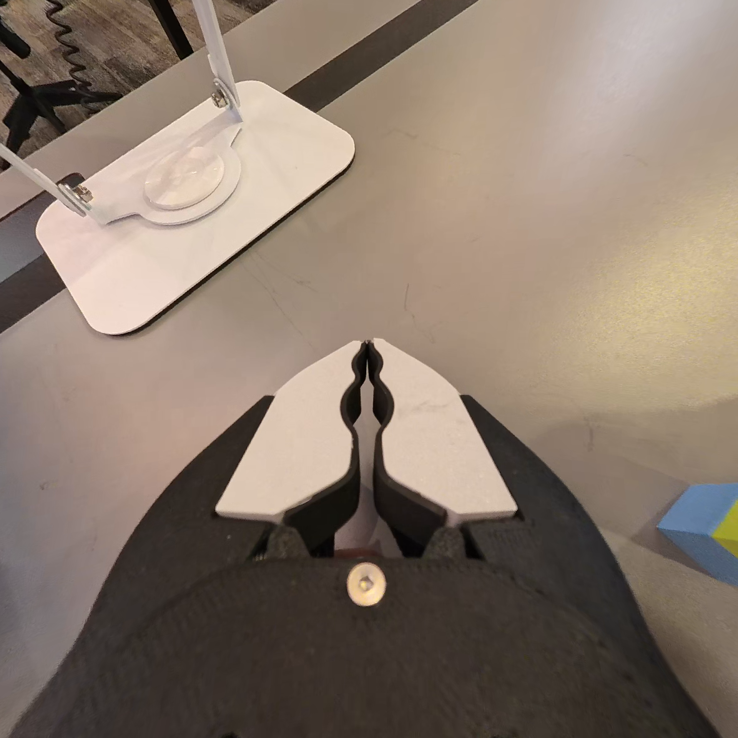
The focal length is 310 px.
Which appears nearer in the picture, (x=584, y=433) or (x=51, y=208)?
(x=584, y=433)

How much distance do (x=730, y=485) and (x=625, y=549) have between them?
0.044 meters

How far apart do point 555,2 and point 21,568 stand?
0.548 m

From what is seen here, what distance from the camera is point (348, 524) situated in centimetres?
14.5

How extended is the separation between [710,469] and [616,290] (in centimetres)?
9.4

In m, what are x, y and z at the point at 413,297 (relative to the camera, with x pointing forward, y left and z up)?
(0.184, -0.026, 0.043)

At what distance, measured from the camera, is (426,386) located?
9.8 cm

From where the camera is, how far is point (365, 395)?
0.546ft

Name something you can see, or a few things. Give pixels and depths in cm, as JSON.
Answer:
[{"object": "blue cube", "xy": [695, 515], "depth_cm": 11.8}]

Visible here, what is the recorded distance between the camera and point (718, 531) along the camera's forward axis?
0.105m

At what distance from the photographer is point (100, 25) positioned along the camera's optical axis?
2.041 metres

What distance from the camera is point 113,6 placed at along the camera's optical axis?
212.3 centimetres

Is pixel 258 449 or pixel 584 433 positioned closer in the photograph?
pixel 258 449

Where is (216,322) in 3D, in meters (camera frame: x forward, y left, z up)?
(0.196, 0.097, 0.029)

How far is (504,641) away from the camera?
0.043 m

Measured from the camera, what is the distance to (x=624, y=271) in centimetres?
17.2

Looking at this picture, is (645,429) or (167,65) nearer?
(645,429)

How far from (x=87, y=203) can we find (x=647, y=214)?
1.217 ft
